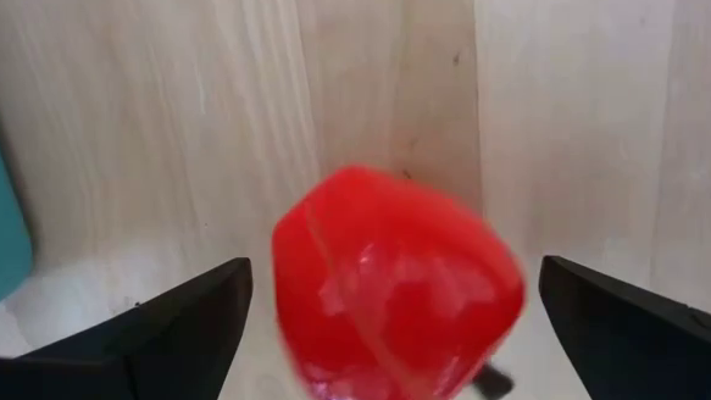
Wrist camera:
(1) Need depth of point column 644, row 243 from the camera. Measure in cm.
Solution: 11.1 cm
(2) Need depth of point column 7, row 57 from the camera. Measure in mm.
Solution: 128 mm
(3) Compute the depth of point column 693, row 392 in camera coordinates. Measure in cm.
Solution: 6.2 cm
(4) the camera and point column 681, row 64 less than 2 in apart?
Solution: No
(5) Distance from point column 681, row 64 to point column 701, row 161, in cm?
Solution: 2.6 cm
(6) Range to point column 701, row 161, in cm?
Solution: 10.3 cm
